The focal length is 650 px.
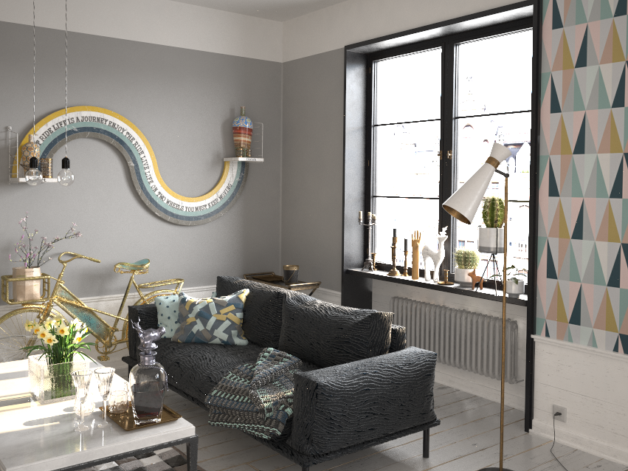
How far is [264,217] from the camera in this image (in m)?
6.04

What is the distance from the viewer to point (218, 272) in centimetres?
579

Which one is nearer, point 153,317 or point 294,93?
point 153,317

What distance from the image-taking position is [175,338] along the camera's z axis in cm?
451

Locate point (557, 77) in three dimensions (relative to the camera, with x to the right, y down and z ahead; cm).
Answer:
(143, -93, 378)

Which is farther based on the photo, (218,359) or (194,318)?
(194,318)

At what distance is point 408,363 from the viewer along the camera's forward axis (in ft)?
11.4

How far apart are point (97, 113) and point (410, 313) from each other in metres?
2.88

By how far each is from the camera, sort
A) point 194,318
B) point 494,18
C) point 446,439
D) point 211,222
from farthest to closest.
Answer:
point 211,222
point 194,318
point 494,18
point 446,439

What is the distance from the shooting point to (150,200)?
5324 millimetres

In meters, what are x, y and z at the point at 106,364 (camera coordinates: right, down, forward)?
(-1.64, 1.01, 5.24)

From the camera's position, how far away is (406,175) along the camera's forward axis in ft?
157

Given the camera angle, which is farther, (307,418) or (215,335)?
(215,335)

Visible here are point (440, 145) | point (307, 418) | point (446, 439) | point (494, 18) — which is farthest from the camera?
point (440, 145)

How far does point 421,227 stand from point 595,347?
4376 centimetres

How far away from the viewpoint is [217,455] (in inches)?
144

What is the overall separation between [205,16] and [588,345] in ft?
13.0

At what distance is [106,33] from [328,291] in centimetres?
274

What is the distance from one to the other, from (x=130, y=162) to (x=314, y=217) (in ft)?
5.30

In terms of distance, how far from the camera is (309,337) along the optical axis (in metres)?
3.87

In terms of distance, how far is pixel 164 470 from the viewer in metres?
3.40

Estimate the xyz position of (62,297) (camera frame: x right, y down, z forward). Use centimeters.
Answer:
(-183, 45, 481)

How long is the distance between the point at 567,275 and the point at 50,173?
358cm
